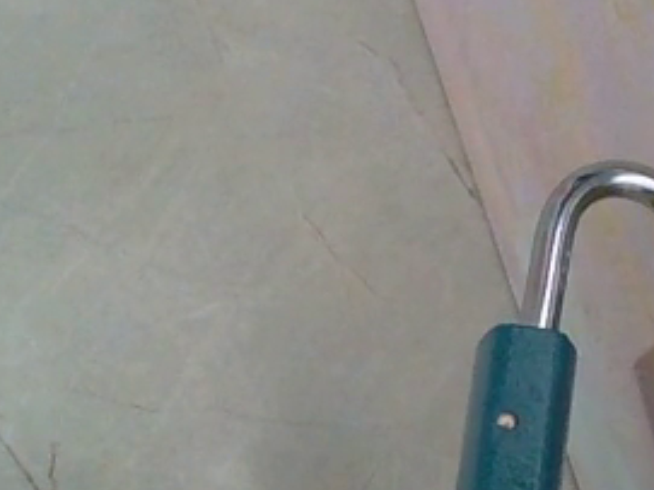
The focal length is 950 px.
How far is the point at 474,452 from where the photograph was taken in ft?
0.282

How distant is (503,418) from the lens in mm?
86

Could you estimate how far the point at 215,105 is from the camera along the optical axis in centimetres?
15.0

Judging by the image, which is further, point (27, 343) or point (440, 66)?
point (440, 66)

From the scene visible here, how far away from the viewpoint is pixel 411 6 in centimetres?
16.6

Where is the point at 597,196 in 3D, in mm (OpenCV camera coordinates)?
(28, -5, 95)

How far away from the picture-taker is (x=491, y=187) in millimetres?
156

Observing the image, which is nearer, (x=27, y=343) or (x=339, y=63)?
(x=27, y=343)

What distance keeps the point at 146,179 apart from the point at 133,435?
1.45 inches

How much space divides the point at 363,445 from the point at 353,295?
23 mm

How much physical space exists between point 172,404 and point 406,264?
0.042m

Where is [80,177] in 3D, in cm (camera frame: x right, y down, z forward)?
(-3.4, -0.9, 14.1)

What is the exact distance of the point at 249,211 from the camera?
14.7cm

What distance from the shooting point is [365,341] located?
0.146 meters

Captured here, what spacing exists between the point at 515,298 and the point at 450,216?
0.017 meters

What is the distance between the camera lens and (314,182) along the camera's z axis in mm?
151

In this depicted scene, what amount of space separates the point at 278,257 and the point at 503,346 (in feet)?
0.206

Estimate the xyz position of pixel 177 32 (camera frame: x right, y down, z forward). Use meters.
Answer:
(-0.022, -0.032, 0.152)

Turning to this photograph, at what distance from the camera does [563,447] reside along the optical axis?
0.284ft
